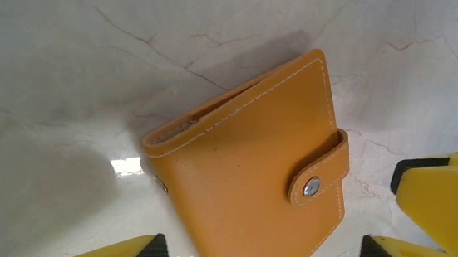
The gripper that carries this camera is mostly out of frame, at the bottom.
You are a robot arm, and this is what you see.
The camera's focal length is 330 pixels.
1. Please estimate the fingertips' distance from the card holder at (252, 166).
Around 3.3 centimeters, I'd say.
